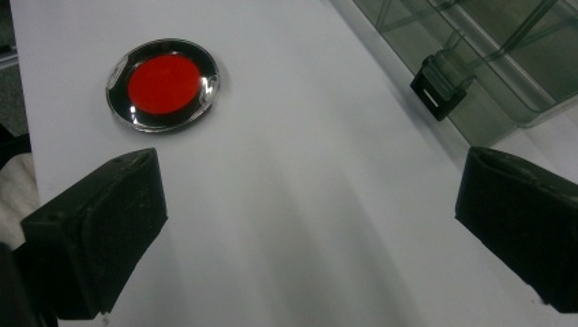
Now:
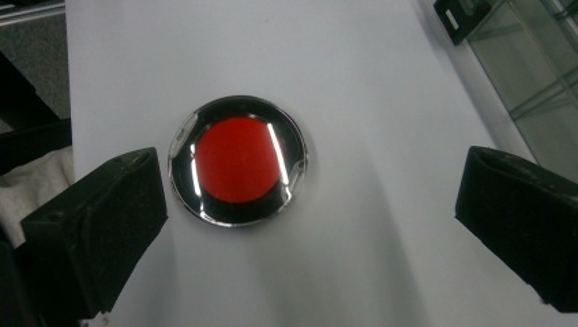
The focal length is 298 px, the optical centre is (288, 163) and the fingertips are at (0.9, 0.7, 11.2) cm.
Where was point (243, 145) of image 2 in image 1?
[168, 73]
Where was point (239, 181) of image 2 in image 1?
[166, 98]
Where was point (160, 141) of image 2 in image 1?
[100, 84]
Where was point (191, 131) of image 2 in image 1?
[123, 69]
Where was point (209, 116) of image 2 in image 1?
[138, 57]
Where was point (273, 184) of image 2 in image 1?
[194, 96]
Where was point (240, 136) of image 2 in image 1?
[165, 68]
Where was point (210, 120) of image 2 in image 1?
[139, 60]
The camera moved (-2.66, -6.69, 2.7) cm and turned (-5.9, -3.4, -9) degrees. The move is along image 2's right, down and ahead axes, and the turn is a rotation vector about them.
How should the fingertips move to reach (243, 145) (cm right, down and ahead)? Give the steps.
In image 1: (168, 73)
Lens distortion: small
With the camera's turn undone = (168, 73) rotated by (5.9, 3.4, 9) degrees = (202, 24)
Parallax in y = 24 - 145 = -121 px
Pixels from centre = 24 - 163 = -139 px
Depth = (focal length · move down - pixels from centre · move ahead) / parallax = (298 · (-6.69) - (-139) · 2.7) / (-121) = (-1993.62 - (-375.3)) / (-121) = -1618.32 / (-121) = 13.4 cm
Right of the camera = (x - centre x) · depth / focal length = (243 - 288) · 13.4 / 298 = -2.0 cm
Down from the camera = (y - centre y) · depth / focal length = (145 - 163) · 13.4 / 298 = -0.8 cm
From the fingertips = (right, down, depth) - fingertips = (-2.0, -0.8, 13.4) - (0.9, 0.7, 11.2) = (-2.9, -1.5, 2.2) cm
Would the fingertips close on that exact spot? no
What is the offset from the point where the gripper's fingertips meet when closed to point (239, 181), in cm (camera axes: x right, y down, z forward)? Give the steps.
In image 1: (166, 98)
Lens distortion: small
With the camera's turn undone = (166, 98) rotated by (5.9, 3.4, 9) degrees = (197, 50)
Parallax in y = 50 - 181 = -131 px
Pixels from centre = 50 - 163 = -113 px
Depth = (focal length · move down - pixels from centre · move ahead) / parallax = (298 · (-6.69) - (-113) · 2.7) / (-131) = (-1993.62 - (-305.1)) / (-131) = -1688.52 / (-131) = 12.9 cm
Right of the camera = (x - centre x) · depth / focal length = (239 - 288) · 12.9 / 298 = -2.1 cm
Down from the camera = (y - centre y) · depth / focal length = (181 - 163) · 12.9 / 298 = 0.8 cm
From the fingertips = (right, down, depth) - fingertips = (-2.1, 0.8, 12.9) - (0.9, 0.7, 11.2) = (-3.0, 0.1, 1.7) cm
Would the fingertips close on that exact spot? maybe
